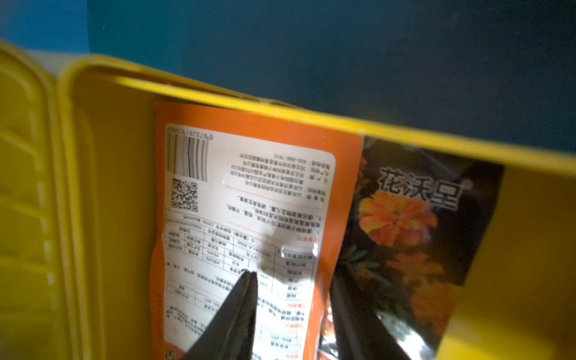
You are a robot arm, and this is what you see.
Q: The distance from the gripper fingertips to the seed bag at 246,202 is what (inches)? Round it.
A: 2
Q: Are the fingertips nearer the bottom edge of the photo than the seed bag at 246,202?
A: yes
